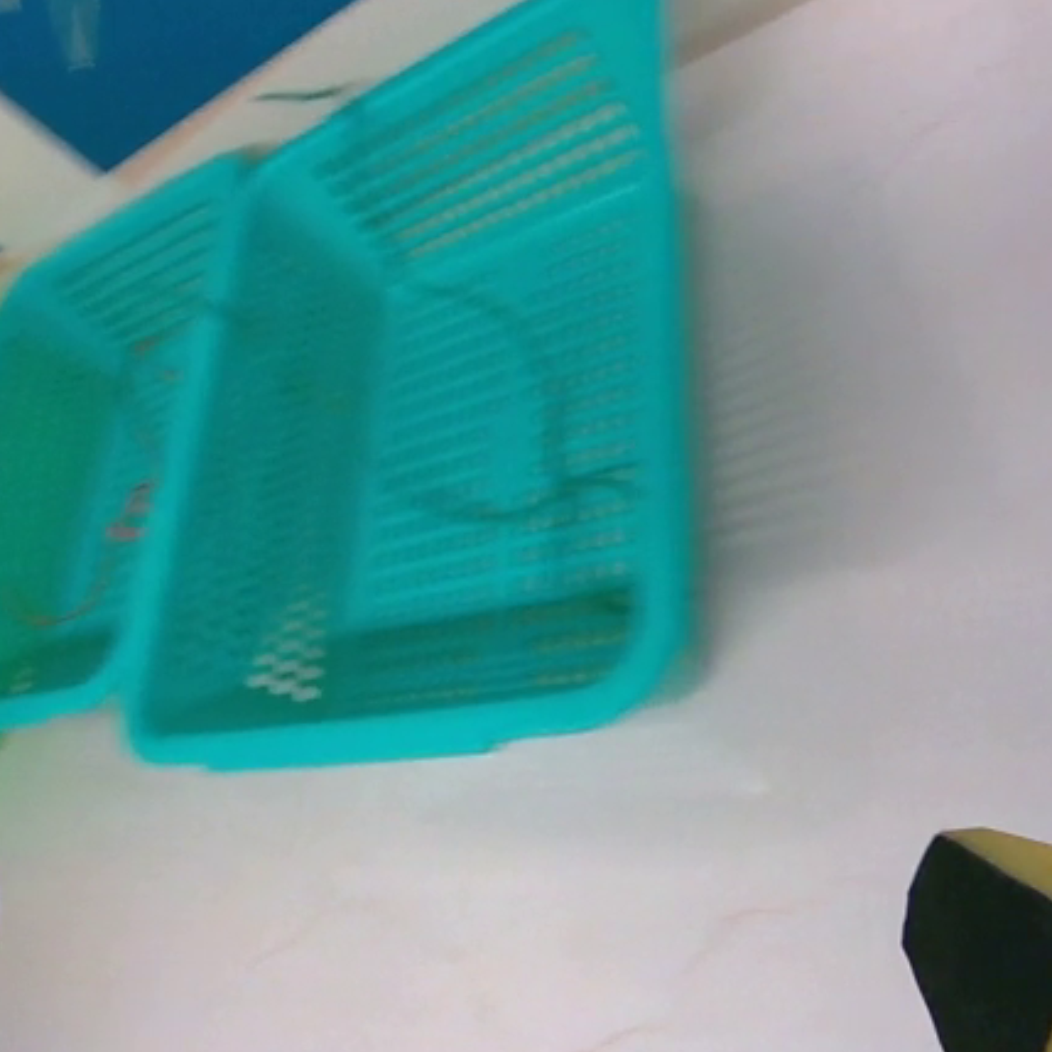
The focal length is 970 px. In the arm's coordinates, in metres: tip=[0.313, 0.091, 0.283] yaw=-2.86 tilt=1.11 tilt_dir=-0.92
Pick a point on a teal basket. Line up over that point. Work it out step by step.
Teal basket: pixel (425, 533)
Going straight down, the gripper lands at: (977, 1015)
Offset right in the image ≈ -0.203 m
Offset up in the image ≈ 0.228 m
Image right, in the arm's axes = (cos(yaw), sin(yaw)) = (cos(-2.86), sin(-2.86)) = (-0.961, -0.278)
Image up, in the arm's axes = (-sin(yaw), cos(yaw)) = (0.278, -0.961)
Move = offset right * image right + offset up * image up = -0.203 * (-0.961, -0.278) + 0.228 * (0.278, -0.961) = (0.258, -0.163) m
Goal = tip + move = (0.313, 0.091) + (0.258, -0.163) = (0.571, -0.072) m
Distance to move = sqrt(0.258^2 + (-0.163)^2) = 0.305 m
Lined up to begin with (within 0.02 m)? 0.305 >= 0.02, so no
